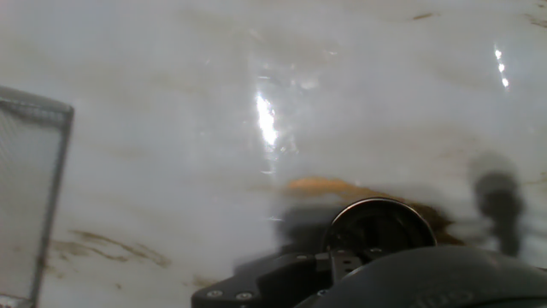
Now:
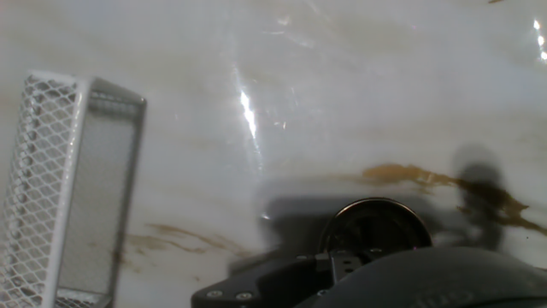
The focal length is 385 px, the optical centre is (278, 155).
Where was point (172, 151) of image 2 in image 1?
[98, 158]
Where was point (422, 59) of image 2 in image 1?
[348, 74]
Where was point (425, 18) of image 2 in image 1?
[351, 33]
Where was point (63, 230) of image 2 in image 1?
out of view
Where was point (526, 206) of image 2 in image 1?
[450, 221]
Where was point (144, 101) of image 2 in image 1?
[70, 110]
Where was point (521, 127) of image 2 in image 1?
[445, 143]
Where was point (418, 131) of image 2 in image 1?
[342, 144]
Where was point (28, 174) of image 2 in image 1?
out of view
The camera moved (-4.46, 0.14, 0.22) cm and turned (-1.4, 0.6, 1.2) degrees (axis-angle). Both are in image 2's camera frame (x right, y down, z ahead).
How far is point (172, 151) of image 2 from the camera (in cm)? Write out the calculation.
In image 1: (98, 158)
Lens distortion: small
With the camera's turn undone = (98, 158) rotated by (1.4, -0.6, -1.2) degrees = (93, 152)
Disparity in x = 93 - 172 = -79 px
Pixels from centre = 93 - 278 = -185 px
Depth = (focal length × move right - pixels from centre × move ahead) / disparity = (385 × (-4.46) - (-185) × 0.22) / (-79) = (-1717.1 - (-40.7)) / (-79) = -1676.4 / (-79) = 21.2 cm
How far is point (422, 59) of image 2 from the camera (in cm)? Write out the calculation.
In image 1: (348, 74)
Lens distortion: small
With the camera's turn undone = (348, 74) rotated by (1.4, -0.6, -1.2) degrees = (342, 63)
Disparity in x = 342 - 422 = -80 px
Pixels from centre = 342 - 278 = 64 px
Depth = (focal length × move right - pixels from centre × move ahead) / disparity = (385 × (-4.46) - 64 × 0.22) / (-80) = (-1717.1 - 14.08) / (-80) = -1731.18 / (-80) = 21.6 cm
